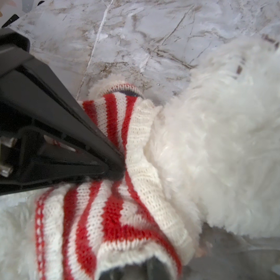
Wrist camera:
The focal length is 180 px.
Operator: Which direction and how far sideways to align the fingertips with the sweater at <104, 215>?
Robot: Around 0.5 inches left.
